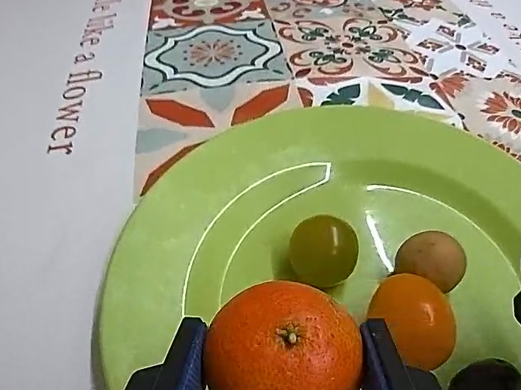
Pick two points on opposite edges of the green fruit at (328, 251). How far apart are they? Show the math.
Real size ≈ 2.7 cm
Endpoints: (288, 251), (357, 251)
Apparent size = 357 − 288 = 69 px
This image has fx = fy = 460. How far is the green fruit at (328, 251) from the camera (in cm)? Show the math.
Distance from the camera = focal length × real size / apparent size = 460 × 2.7 / 69 = 18.0 cm
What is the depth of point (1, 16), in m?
0.371
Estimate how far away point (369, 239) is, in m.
0.204
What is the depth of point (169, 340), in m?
0.158
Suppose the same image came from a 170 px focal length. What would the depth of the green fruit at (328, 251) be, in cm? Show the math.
Distance from the camera = focal length × real size / apparent size = 170 × 2.7 / 69 = 6.7 cm
